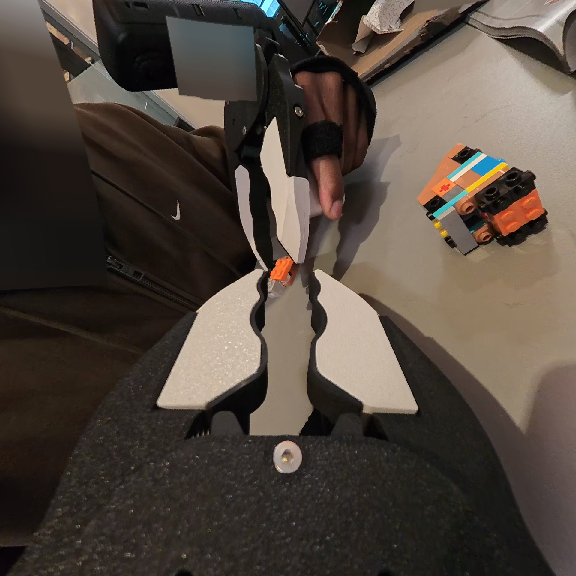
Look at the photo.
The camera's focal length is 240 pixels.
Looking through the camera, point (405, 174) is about 0.20 m away.
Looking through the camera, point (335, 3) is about 2.42 m away.
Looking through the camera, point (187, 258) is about 0.30 m away.
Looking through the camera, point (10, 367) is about 0.18 m away.
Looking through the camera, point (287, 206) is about 0.16 m away.
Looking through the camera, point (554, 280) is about 0.10 m away.
